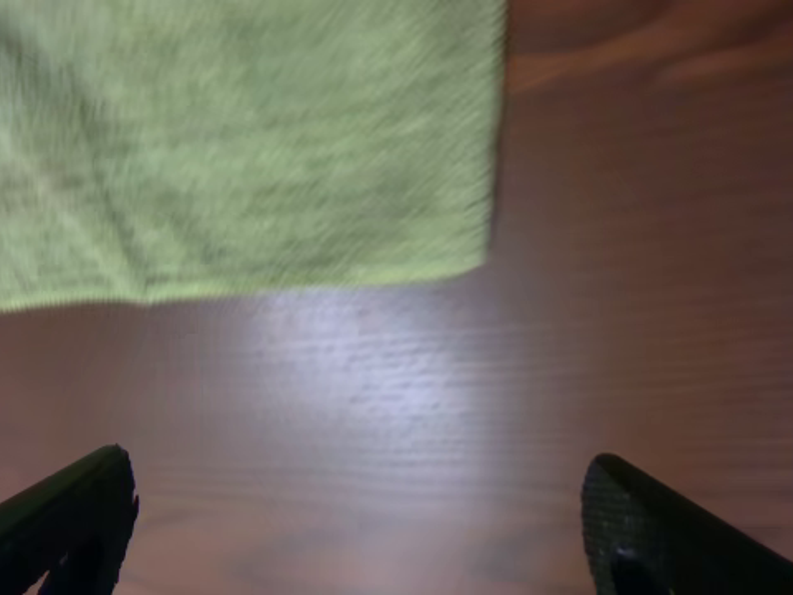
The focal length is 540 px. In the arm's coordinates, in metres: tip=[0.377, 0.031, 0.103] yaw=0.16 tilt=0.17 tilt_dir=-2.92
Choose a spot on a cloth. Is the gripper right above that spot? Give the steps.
Cloth: at (144, 151)
Going straight down, the gripper lands at: (409, 260)
Gap right in the picture: about -0.101 m
Gap up in the picture: about 0.035 m
Picture right, in the arm's axes = (cos(yaw), sin(yaw)) = (cos(0.16), sin(0.16)) = (0.987, 0.159)
Picture up, in the arm's axes = (-sin(yaw), cos(yaw)) = (-0.159, 0.987)
Move = gap right * picture right + gap up * picture up = -0.101 * (0.987, 0.159) + 0.035 * (-0.159, 0.987) = (-0.105, 0.018) m
Target = tip + move = (0.377, 0.031) + (-0.105, 0.018) = (0.272, 0.049) m
Length of the move = sqrt((-0.105)^2 + 0.018^2) = 0.107 m
Lined up (within 0.02 m)? 0.107 >= 0.02, so no
